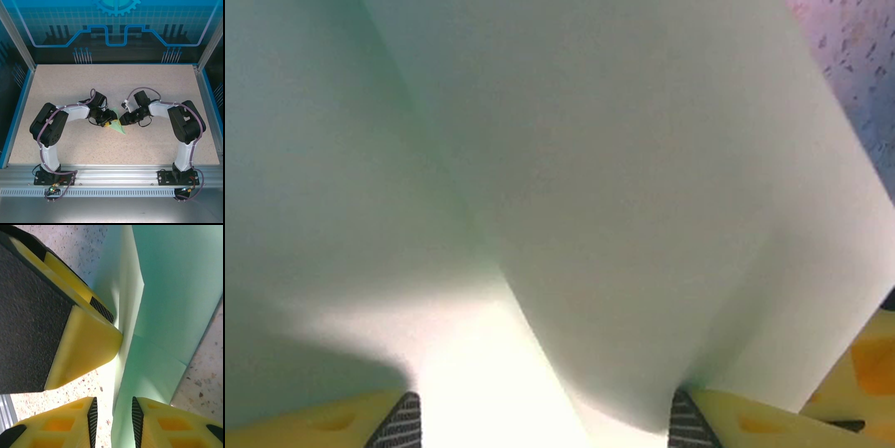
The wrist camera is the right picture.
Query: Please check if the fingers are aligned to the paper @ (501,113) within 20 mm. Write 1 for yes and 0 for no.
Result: 0
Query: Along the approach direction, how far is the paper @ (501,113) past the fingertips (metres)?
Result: 0.008
